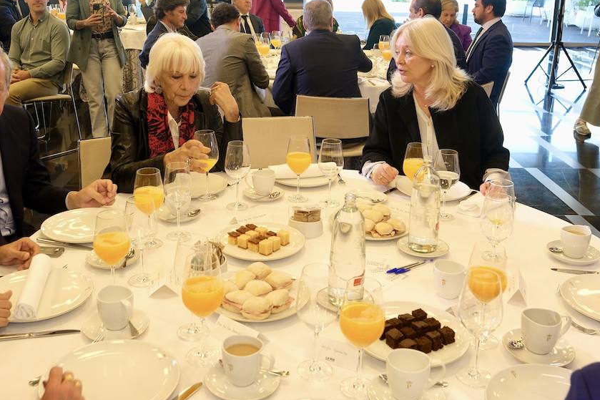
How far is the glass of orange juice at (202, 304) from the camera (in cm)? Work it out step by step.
Endpoints: (202, 240), (202, 367)
True size: about 27.6 cm
Size in the image = 367 - 240 = 127 px
Focal length: about 640 px
Depth = focal length * true size / size in the image = 640 * 27.6 / 127 = 139.1 cm
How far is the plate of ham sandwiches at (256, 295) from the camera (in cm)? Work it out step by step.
Endpoints: (224, 289), (299, 289)
True size: about 18.4 cm
Size in the image = 299 - 224 = 75 px
Depth = focal length * true size / size in the image = 640 * 18.4 / 75 = 157.0 cm
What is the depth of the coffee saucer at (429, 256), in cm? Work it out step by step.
Endpoints: (396, 247), (448, 250)
True size: about 15.6 cm
Size in the image = sqrt((448 - 396)^2 + (250 - 247)^2) = 52 px
Depth = focal length * true size / size in the image = 640 * 15.6 / 52 = 192.0 cm
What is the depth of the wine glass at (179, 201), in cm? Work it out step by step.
Endpoints: (178, 159), (178, 243)
True size: about 26.4 cm
Size in the image = 243 - 159 = 84 px
Depth = focal length * true size / size in the image = 640 * 26.4 / 84 = 201.1 cm
